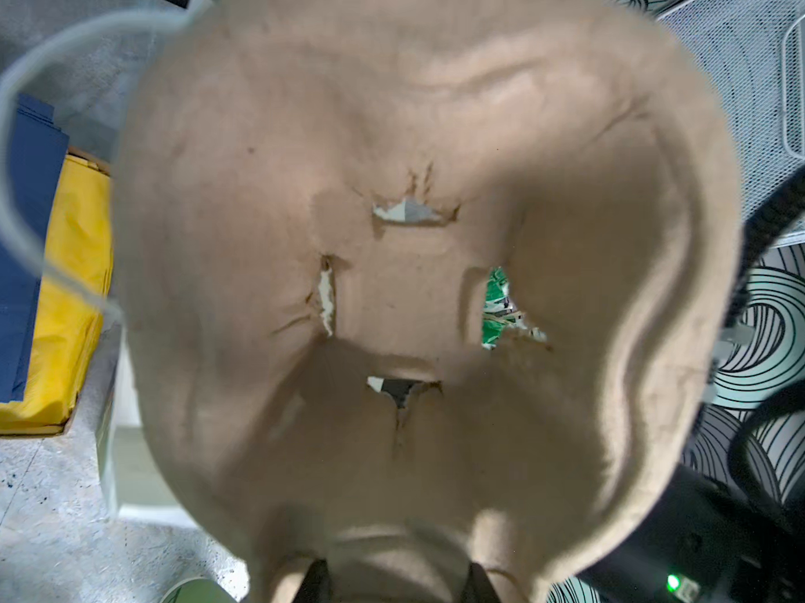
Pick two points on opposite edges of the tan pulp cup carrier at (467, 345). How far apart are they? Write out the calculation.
Physical size ≈ 10.4 cm
Edges: (127, 345), (712, 345)
Size in the image = 712 - 127 = 585 px
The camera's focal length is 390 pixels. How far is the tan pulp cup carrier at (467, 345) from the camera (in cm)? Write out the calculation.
Depth = focal length * physical size / size in the image = 390 * 10.4 / 585 = 6.9 cm
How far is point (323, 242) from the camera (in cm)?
9.6
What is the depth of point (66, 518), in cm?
33.8
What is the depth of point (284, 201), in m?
0.082
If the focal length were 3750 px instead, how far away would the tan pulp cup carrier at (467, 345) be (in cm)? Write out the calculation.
Depth = focal length * physical size / size in the image = 3750 * 10.4 / 585 = 66.7 cm
